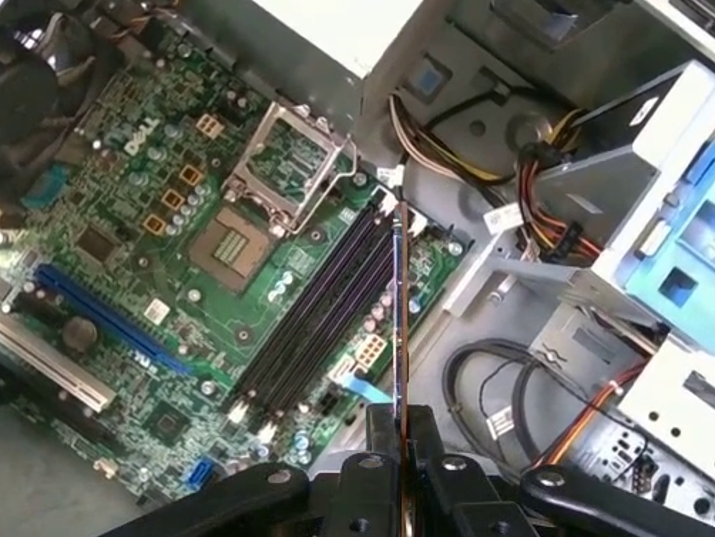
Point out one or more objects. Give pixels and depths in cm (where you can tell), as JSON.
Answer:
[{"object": "green motherboard", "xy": [120, 207], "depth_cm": 34.0}, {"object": "ram", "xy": [399, 314]}]

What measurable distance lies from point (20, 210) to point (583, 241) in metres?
0.333

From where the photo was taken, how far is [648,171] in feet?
0.681

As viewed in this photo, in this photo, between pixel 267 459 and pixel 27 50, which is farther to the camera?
pixel 267 459

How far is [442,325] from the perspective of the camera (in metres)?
0.361

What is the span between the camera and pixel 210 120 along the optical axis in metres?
0.327

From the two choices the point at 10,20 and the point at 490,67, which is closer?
the point at 10,20

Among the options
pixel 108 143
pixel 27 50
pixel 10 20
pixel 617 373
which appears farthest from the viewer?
pixel 108 143

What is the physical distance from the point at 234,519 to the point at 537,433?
0.305 meters

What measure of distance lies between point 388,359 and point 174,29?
0.238m

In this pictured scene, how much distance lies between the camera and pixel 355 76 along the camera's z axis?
201 millimetres

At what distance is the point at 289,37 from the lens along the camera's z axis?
0.693ft

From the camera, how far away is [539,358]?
0.303 m

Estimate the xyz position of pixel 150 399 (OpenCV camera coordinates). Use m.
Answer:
(-0.127, 0.080, 0.346)

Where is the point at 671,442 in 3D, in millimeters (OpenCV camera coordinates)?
(115, 63, 205)

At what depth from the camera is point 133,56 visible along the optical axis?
313mm

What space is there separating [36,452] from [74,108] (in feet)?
0.659

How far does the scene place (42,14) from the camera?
219mm
